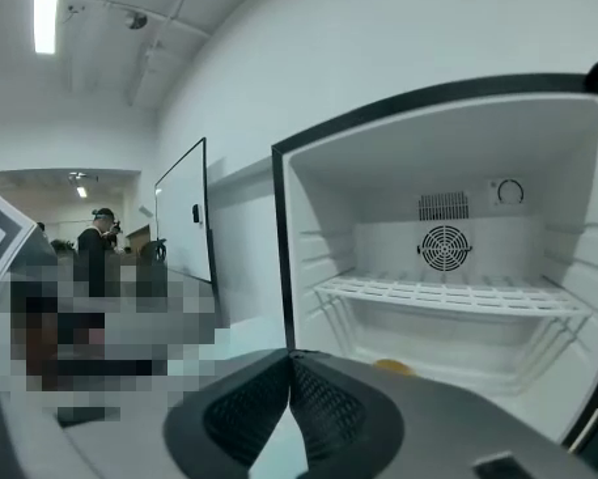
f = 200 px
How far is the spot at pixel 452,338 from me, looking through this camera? 30.5 centimetres
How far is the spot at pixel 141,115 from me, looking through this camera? 221.8 centimetres
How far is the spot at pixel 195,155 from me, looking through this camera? 114.1 centimetres
